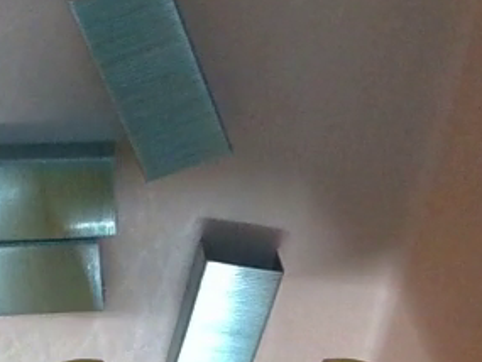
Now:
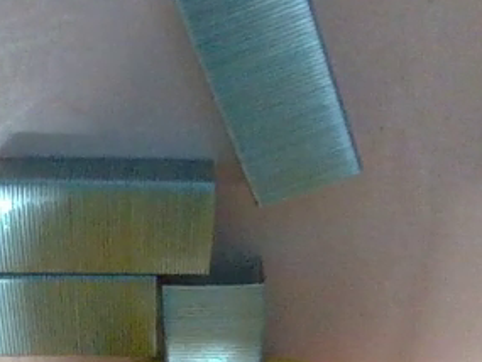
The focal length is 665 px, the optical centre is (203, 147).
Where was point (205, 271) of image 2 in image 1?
[107, 234]
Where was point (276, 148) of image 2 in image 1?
[160, 131]
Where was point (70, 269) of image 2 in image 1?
out of view
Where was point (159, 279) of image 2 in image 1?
[72, 245]
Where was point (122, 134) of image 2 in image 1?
[37, 122]
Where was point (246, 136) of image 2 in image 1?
[135, 122]
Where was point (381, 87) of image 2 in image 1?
[247, 82]
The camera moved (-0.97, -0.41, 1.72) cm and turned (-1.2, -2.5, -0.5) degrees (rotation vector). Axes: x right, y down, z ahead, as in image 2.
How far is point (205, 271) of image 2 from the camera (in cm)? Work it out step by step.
Same point in image 1: (107, 234)
Lens distortion: small
With the camera's turn undone = (107, 234) rotated by (1.2, 2.5, 0.5) degrees = (136, 219)
Parallax in x = 136 - 205 = -69 px
Pixels from centre = 136 - 203 = -67 px
Depth = (focal length · move right - pixels from centre · move ahead) / parallax = (665 · (-0.97) - (-67) · 1.72) / (-69) = (-645.05 - (-115.24)) / (-69) = -529.81 / (-69) = 7.7 cm
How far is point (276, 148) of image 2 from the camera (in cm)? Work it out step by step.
Same point in image 1: (160, 131)
Lens distortion: small
With the camera's turn undone = (160, 131) rotated by (1.2, 2.5, 0.5) degrees = (189, 117)
Parallax in x = 189 - 276 = -87 px
Pixels from centre = 189 - 203 = -14 px
Depth = (focal length · move right - pixels from centre · move ahead) / parallax = (665 · (-0.97) - (-14) · 1.72) / (-87) = (-645.05 - (-24.08)) / (-87) = -620.97 / (-87) = 7.1 cm
